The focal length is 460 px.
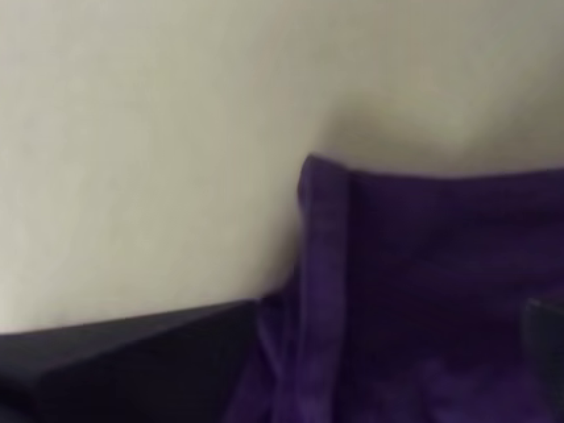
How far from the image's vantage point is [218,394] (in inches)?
3.66

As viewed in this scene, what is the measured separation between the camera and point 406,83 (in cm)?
24.1

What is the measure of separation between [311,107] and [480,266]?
0.110m

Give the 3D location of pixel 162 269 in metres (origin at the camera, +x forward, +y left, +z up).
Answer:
(0.180, 0.049, -0.023)

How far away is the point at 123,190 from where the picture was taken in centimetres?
18.1

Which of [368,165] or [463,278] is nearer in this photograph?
[463,278]

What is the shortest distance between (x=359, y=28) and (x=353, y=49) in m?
0.016

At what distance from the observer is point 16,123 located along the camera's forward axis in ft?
0.553

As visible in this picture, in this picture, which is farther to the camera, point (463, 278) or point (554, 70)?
point (554, 70)

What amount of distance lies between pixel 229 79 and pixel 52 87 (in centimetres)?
8.3

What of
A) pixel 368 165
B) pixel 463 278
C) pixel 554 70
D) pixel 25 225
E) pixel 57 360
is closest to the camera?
pixel 57 360

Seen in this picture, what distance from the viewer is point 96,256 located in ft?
0.565

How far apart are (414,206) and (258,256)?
7.2cm

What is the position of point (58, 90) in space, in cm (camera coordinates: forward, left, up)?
(17.7, 10.0, 5.0)

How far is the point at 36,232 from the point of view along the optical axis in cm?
16.5

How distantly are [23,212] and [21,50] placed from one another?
72 millimetres

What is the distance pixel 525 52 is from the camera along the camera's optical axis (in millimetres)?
289

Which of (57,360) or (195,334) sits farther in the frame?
(195,334)

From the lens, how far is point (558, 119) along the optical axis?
28.8 centimetres

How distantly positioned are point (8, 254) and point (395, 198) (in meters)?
0.167

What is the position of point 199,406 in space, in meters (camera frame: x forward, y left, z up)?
(0.086, 0.018, -0.039)

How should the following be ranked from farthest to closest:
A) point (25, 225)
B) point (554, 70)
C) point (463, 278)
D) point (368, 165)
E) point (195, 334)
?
point (554, 70)
point (368, 165)
point (463, 278)
point (25, 225)
point (195, 334)

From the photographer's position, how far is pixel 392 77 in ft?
0.784
